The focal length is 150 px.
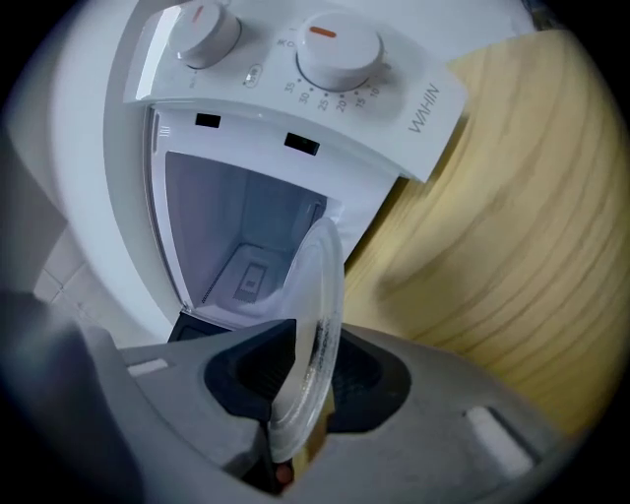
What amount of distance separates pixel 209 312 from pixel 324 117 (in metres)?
0.348

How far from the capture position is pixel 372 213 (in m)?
0.128

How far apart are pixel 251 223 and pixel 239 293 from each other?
20.8cm

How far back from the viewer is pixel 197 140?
0.287 ft

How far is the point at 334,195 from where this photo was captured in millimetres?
120

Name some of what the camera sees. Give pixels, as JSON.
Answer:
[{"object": "plate", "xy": [317, 306]}]

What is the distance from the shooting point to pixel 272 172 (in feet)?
0.356

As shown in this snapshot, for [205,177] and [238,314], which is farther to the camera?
[238,314]

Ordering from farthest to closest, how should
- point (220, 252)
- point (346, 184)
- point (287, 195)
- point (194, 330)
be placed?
point (287, 195)
point (220, 252)
point (194, 330)
point (346, 184)

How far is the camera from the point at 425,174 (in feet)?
0.257

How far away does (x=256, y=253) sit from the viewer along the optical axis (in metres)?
0.452

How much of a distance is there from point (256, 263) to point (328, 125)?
0.419m

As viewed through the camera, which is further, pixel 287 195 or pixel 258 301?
pixel 287 195

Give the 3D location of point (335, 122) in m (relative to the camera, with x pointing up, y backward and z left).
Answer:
(0.069, -0.067, -0.013)

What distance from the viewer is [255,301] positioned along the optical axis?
1.105 ft

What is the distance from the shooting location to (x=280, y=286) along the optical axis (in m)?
0.380

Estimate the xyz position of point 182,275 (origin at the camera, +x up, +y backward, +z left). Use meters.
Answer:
(-0.040, -0.185, 0.198)
